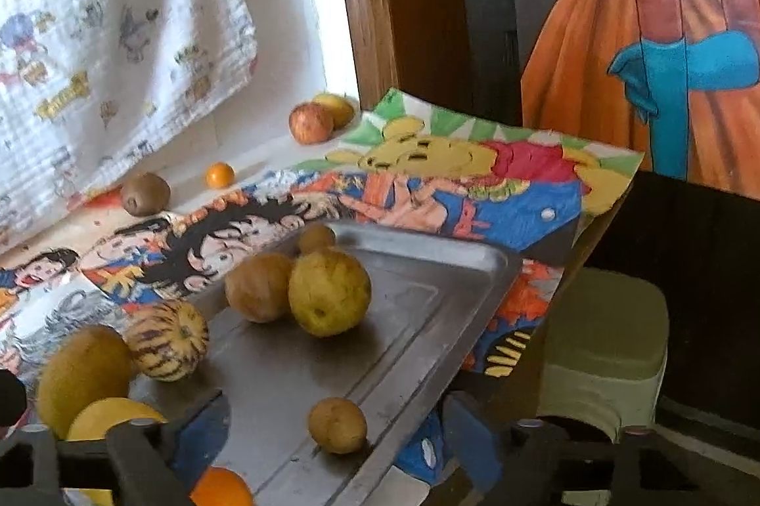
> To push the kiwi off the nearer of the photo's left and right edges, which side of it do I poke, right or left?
Right
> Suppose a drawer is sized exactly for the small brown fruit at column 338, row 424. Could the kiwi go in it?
No
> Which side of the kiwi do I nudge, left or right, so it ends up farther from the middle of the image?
Right
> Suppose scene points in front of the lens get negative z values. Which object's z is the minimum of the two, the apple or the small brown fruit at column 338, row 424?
The apple
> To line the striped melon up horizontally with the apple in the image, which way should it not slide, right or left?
Left
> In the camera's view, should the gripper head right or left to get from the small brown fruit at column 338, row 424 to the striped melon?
Left
